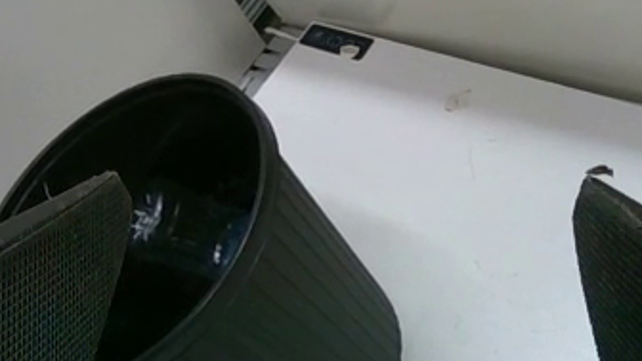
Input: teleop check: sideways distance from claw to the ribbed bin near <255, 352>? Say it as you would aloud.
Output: Seven centimetres to the left
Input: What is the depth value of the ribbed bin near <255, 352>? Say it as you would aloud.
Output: Forty-seven centimetres
